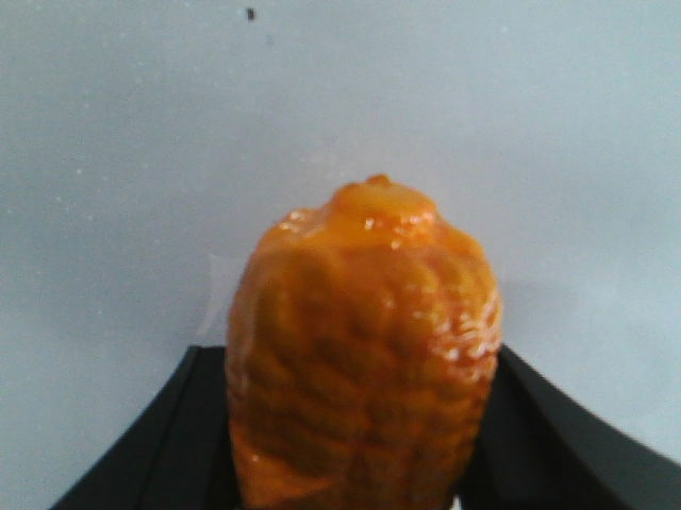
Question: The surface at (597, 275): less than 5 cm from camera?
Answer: no

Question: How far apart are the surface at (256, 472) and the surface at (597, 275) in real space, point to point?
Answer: approximately 8.1 cm

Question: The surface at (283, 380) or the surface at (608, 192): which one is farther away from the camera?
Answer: the surface at (608, 192)

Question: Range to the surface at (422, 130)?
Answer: approximately 10.3 cm

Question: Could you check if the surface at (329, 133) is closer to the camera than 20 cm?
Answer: yes

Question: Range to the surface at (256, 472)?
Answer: approximately 8.1 cm

